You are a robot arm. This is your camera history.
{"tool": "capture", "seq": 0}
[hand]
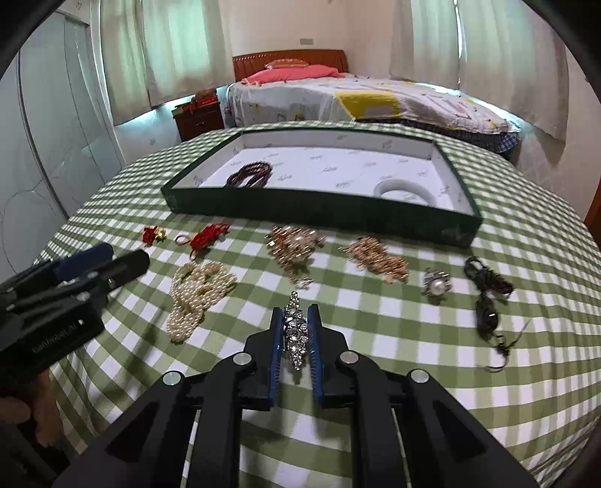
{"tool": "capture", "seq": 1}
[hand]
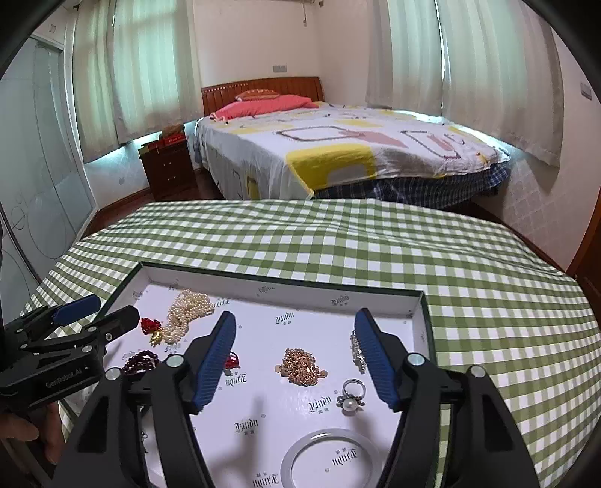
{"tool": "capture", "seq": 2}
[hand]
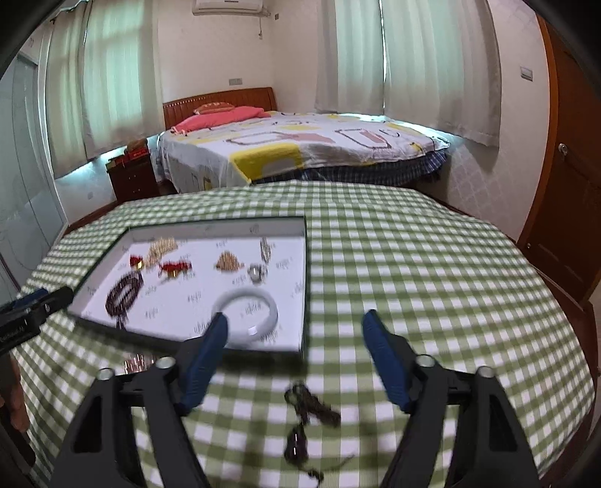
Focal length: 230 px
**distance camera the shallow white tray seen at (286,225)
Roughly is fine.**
about 33 cm

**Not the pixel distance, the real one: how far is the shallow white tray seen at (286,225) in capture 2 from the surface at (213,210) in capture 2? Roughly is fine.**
about 18 cm

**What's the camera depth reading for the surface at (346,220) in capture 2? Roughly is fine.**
about 38 cm

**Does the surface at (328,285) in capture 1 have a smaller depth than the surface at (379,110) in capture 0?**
yep

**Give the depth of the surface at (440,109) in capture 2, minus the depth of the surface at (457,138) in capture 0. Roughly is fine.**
32 cm

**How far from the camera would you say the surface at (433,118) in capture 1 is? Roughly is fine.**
about 120 cm

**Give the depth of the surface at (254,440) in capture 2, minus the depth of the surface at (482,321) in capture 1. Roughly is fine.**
-5 cm

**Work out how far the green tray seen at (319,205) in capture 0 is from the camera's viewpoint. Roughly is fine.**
about 18 cm

